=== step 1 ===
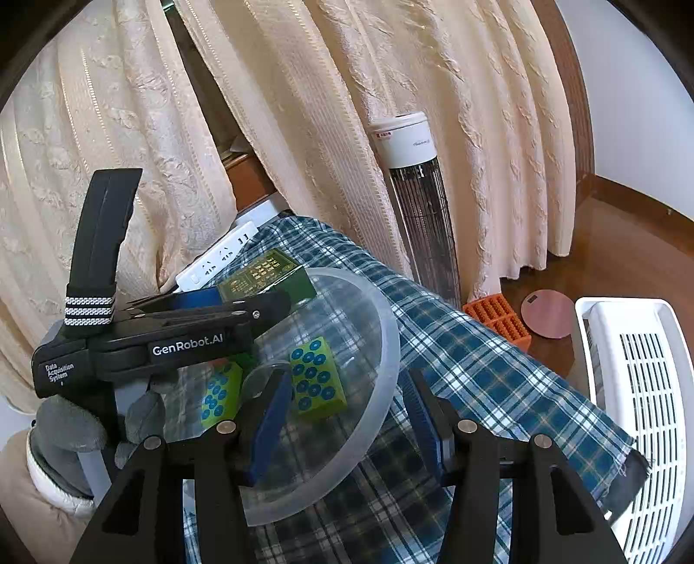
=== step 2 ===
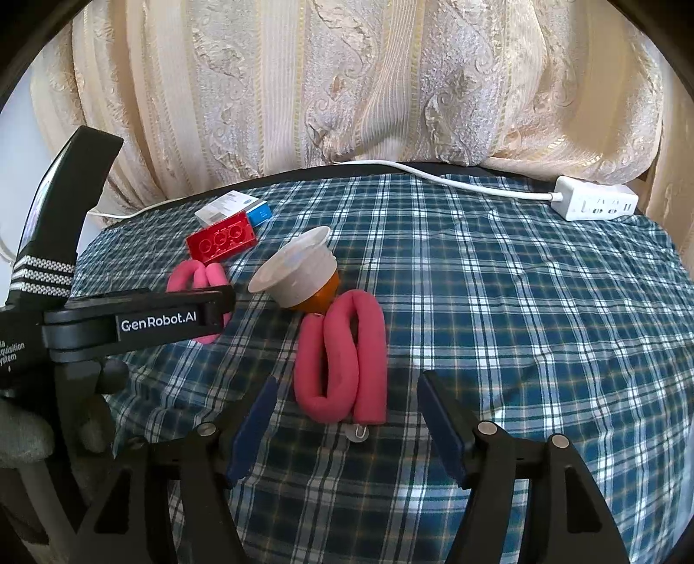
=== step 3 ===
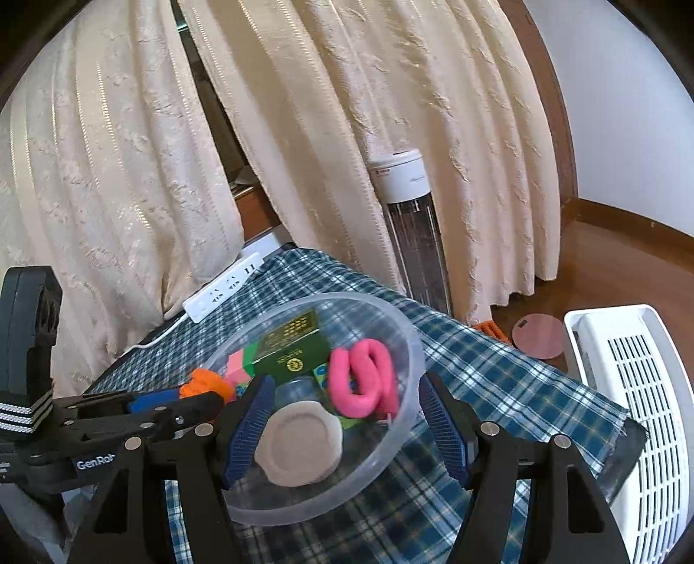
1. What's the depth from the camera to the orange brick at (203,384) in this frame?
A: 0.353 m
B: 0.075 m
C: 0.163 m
C
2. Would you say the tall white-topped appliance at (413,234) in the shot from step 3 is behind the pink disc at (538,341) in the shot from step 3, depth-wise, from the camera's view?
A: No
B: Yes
A
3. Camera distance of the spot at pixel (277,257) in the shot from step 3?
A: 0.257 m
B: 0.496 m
B
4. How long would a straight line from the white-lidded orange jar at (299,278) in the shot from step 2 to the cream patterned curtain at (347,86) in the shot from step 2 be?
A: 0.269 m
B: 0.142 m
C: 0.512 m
A
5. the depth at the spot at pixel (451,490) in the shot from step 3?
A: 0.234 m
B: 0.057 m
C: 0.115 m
C
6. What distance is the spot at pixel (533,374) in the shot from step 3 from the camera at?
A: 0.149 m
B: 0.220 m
A
